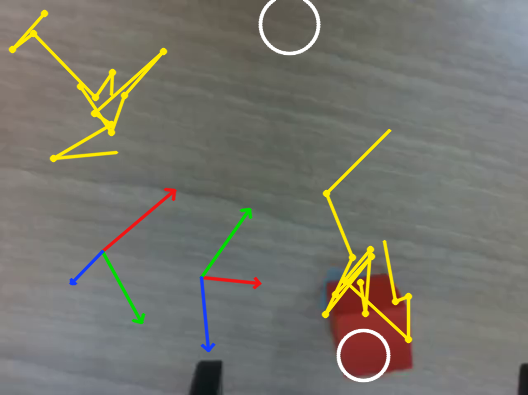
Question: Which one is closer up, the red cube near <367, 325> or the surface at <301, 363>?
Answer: The red cube near <367, 325> is nearer the lens.

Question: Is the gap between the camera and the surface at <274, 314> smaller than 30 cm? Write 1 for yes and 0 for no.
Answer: 1

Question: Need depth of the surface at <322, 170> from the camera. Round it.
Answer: Looks like 19 cm.

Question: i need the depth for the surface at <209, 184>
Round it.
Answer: Around 19 cm.

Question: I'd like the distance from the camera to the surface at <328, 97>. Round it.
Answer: Approximately 18 cm.

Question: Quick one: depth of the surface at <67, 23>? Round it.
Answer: Close to 17 cm.

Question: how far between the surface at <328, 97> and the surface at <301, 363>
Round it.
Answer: Roughly 11 cm.

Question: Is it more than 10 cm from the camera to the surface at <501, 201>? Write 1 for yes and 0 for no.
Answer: 1

